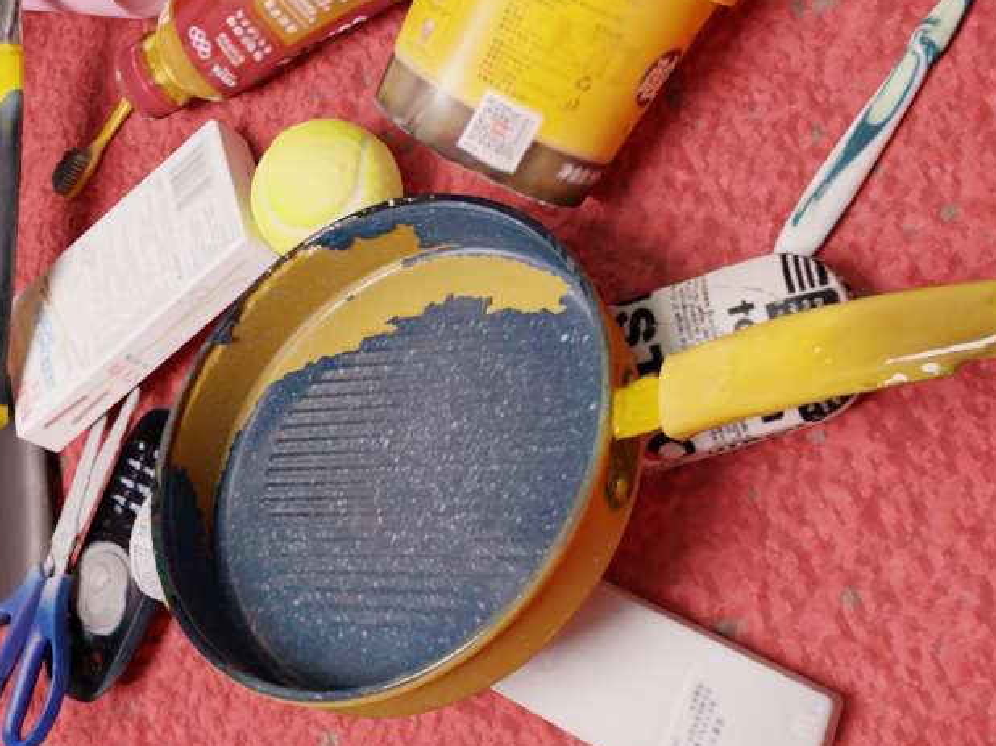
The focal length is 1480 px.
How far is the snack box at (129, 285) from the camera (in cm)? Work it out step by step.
Opposite edges: (16, 388), (254, 170)
True span ≈ 15.3 cm
Span in pixels = √((254 − 16)² + (388 − 170)²) = 323 px
Depth = focal length × true span ÷ span in pixels = 1480 × 15.3 ÷ 323 = 70.1 cm
